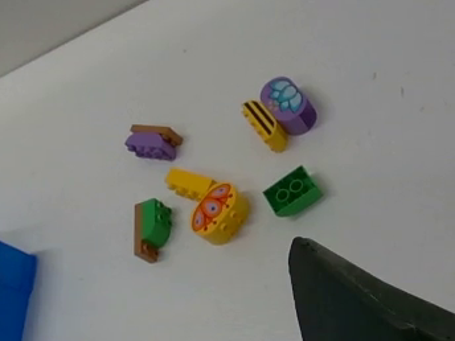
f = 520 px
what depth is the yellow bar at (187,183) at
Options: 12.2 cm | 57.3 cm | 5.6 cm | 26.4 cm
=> 57.3 cm
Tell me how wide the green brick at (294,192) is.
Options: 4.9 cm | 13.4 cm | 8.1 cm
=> 4.9 cm
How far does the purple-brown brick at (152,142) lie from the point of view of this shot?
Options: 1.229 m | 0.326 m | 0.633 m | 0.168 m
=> 0.633 m
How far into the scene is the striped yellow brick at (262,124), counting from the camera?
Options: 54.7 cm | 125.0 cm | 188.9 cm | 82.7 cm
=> 54.7 cm
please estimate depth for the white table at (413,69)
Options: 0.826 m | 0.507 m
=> 0.507 m
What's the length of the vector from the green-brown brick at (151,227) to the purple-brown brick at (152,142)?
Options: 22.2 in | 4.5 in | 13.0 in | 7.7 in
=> 4.5 in
